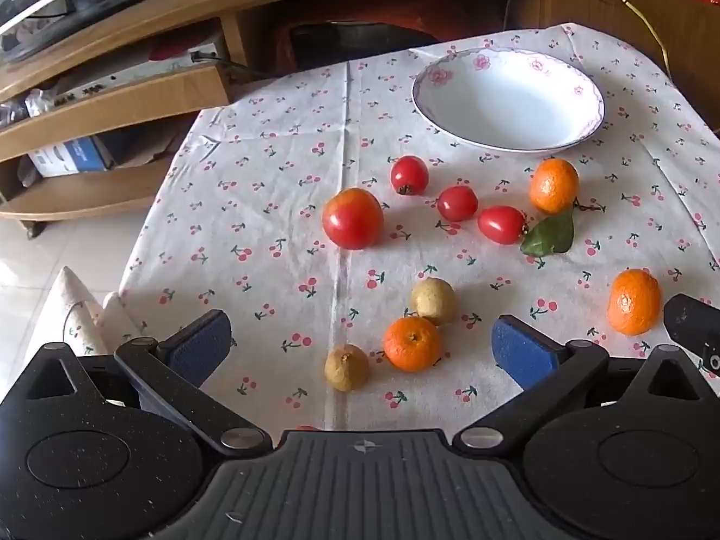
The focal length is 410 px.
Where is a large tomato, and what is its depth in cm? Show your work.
Pixel: (353, 219)
Edge pixels: (353, 187), (353, 250)
Apparent size = 250 - 187 = 63 px
True size ≈ 4.3 cm
Depth = focal length * true size / apparent size = 410 * 4.3 / 63 = 28.0 cm
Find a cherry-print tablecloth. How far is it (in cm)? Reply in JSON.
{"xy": [268, 161], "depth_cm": 37.7}
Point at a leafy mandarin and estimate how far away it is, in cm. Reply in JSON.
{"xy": [554, 184], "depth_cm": 26.5}
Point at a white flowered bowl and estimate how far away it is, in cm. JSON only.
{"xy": [508, 104], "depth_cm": 37.8}
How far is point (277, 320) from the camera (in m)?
0.263
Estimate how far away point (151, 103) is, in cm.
46.9
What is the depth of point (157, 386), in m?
0.073
